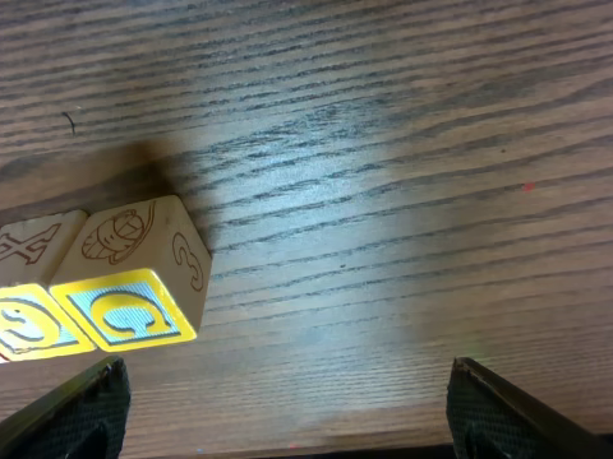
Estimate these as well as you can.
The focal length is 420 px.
1. Estimate the camera's range to point (31, 330). In cm, please. Answer in JSON.
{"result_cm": 11.0}
2. What's the z-distance of point (507, 400) from the camera? In cm, please. Answer in JSON.
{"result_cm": 7.3}
3. Tell me how far it is between point (436, 149) and point (447, 200). In cm, please. Answer in JSON.
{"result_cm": 1.8}
4. How far is point (45, 54) from me, looking through this camera? In cm, please. Answer in JSON.
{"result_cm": 9.2}
